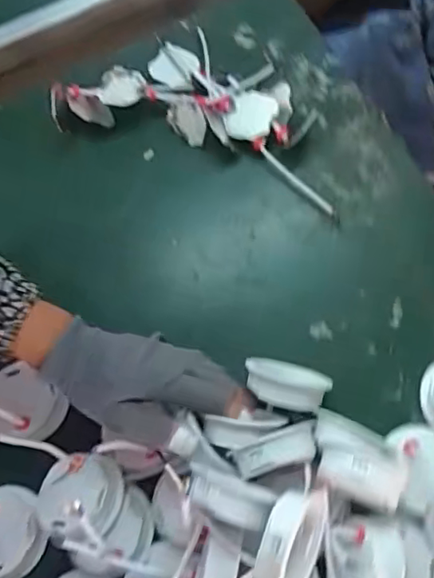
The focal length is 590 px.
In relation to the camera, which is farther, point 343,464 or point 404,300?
point 404,300

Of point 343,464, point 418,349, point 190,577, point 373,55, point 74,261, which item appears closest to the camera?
point 343,464

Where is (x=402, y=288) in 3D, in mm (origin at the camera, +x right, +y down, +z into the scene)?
(172, -1, 534)

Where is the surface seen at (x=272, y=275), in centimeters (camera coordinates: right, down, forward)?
(5.4, -1.4, 56.6)

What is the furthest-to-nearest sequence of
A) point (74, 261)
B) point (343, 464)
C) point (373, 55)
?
1. point (373, 55)
2. point (74, 261)
3. point (343, 464)

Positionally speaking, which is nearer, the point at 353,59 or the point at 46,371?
the point at 46,371

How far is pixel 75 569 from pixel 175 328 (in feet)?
0.71

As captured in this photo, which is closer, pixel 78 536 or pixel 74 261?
pixel 78 536

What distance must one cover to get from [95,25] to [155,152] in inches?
7.36

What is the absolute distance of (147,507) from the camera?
0.51m

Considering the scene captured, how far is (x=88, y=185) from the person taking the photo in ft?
2.03

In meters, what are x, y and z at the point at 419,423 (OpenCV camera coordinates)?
(0.174, 0.116, 0.502)

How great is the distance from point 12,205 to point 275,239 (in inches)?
11.28

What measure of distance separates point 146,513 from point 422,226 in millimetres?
355

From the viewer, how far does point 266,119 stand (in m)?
0.57

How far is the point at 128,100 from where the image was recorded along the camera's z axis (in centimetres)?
59.6

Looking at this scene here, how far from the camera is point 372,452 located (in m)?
0.42

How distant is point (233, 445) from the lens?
456 millimetres

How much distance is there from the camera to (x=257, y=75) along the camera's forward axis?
60.5 cm

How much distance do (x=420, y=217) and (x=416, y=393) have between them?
165 millimetres

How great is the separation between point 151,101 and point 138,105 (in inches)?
0.58

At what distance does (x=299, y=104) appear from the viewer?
0.60 metres

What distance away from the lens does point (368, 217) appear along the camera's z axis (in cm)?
55.4
